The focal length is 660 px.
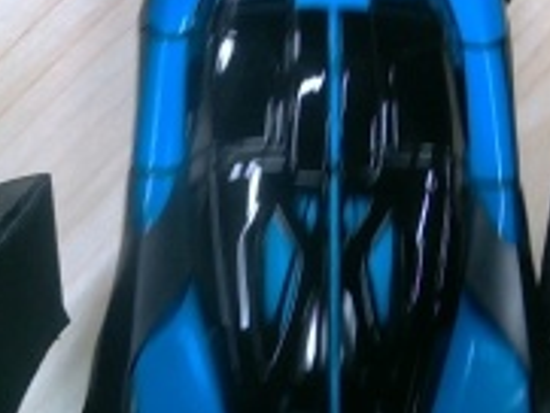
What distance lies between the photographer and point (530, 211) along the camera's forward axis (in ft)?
0.43

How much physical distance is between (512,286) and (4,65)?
0.354 feet

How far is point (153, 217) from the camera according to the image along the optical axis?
10.1cm

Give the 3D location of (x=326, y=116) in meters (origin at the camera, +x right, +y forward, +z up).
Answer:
(0.008, 0.099, 0.014)

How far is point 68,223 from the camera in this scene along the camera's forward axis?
0.13 meters

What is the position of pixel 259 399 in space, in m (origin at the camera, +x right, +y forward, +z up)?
(-0.002, 0.091, -0.026)

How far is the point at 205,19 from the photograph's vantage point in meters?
0.11

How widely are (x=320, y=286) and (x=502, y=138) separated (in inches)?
1.59

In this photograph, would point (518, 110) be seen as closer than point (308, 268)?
No

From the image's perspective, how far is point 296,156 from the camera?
0.10 metres

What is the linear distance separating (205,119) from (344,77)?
0.074ft

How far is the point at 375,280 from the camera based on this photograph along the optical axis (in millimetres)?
95

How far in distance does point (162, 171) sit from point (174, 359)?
0.03 meters

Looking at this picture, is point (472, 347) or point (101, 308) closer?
point (472, 347)

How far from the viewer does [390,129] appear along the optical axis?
10.0 cm

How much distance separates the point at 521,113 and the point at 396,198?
5.4 cm

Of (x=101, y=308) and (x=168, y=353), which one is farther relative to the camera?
(x=101, y=308)

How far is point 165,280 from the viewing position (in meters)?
0.10

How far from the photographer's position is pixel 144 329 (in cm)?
9.5

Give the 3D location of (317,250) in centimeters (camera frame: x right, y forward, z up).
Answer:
(0.6, 9.5, -0.6)

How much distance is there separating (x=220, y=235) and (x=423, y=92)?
3.9 centimetres
